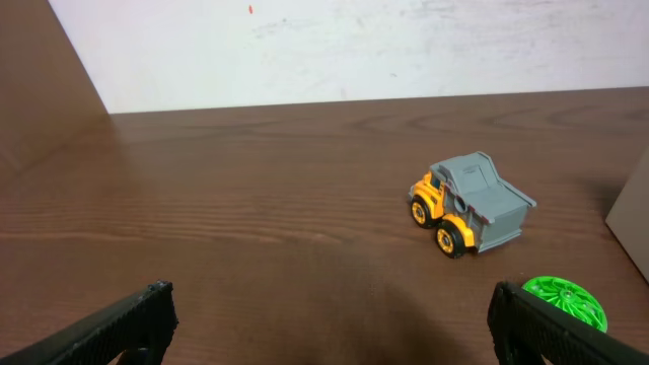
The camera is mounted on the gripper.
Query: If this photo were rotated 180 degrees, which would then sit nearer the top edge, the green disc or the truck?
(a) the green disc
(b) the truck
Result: (a) the green disc
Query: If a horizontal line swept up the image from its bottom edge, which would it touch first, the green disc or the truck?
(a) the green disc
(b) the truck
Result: (a) the green disc
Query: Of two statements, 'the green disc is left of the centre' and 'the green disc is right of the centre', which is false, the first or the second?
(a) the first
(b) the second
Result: (a) the first
